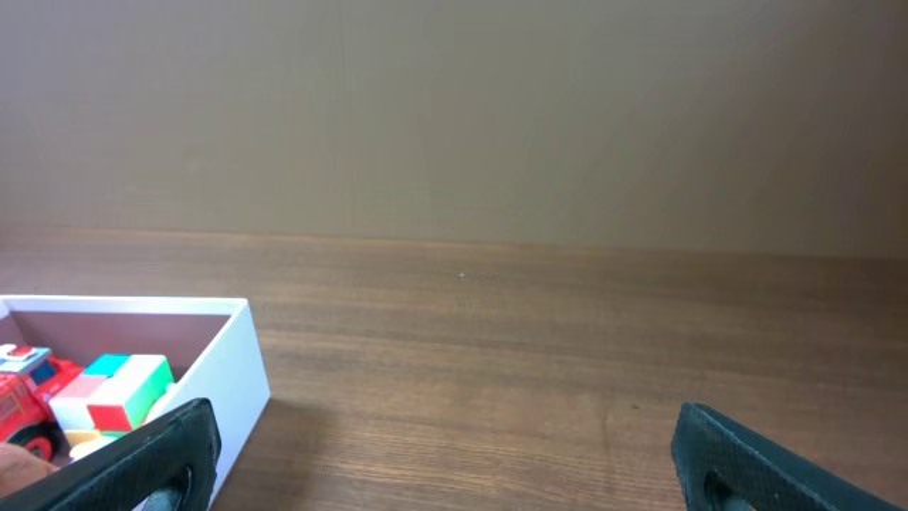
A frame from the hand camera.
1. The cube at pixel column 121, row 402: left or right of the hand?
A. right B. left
B. left
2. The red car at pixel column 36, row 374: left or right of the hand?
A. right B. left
B. left
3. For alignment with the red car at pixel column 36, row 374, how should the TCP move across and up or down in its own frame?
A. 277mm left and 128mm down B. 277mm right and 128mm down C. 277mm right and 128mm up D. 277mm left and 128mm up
A. 277mm left and 128mm down
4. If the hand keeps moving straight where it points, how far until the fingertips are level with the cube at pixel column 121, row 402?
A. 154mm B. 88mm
A. 154mm
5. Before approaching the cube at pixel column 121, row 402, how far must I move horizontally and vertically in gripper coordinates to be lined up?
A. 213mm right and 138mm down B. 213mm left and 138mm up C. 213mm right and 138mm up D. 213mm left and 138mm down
D. 213mm left and 138mm down
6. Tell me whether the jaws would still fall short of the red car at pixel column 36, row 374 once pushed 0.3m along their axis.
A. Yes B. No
B. No
